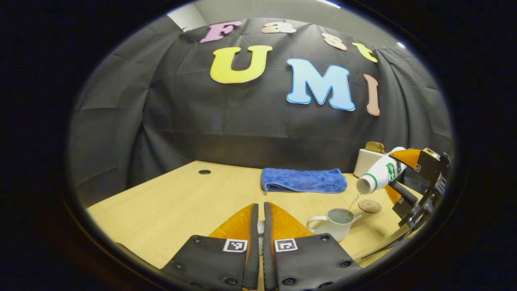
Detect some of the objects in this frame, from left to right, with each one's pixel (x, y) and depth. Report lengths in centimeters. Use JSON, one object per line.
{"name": "yellow letter U", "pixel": [221, 71], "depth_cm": 57.8}
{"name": "blue towel", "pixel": [333, 181], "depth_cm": 47.9}
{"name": "blue letter M", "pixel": [335, 77], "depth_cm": 56.2}

